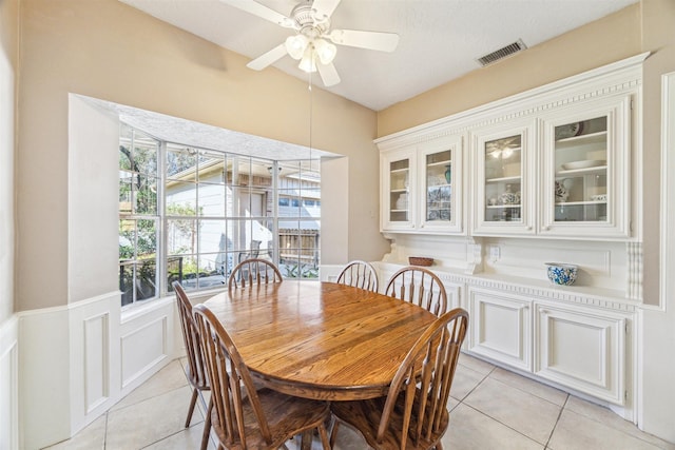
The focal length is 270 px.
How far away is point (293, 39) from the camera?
63.1 inches

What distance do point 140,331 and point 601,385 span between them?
3548 mm

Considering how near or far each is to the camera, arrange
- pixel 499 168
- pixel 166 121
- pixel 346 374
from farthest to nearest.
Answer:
pixel 499 168 > pixel 166 121 > pixel 346 374

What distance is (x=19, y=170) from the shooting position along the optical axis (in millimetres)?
1586

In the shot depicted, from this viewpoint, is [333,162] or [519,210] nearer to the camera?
[519,210]

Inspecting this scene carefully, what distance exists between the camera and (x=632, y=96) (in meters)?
1.89

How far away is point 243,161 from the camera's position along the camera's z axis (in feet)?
10.7

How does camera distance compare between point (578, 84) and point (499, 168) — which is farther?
point (499, 168)

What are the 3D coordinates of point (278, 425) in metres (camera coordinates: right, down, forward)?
(-0.25, 0.86, 1.17)

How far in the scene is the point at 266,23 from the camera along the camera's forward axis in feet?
6.87

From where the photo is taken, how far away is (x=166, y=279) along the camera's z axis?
269cm

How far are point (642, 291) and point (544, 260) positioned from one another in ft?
2.43

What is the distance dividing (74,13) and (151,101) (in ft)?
1.94

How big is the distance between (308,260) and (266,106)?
1.89m

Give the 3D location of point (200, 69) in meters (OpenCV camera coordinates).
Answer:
(-1.13, -1.29, 2.26)

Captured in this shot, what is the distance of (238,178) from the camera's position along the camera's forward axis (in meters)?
3.23

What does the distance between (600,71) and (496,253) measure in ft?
5.46

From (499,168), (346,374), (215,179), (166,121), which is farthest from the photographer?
(215,179)

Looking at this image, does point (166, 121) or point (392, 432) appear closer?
point (392, 432)

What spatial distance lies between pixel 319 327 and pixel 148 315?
1744mm

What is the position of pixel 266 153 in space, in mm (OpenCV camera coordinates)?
(-825, -831, 3168)

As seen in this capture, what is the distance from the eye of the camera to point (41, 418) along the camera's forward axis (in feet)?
5.37

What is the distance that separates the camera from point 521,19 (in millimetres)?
2055
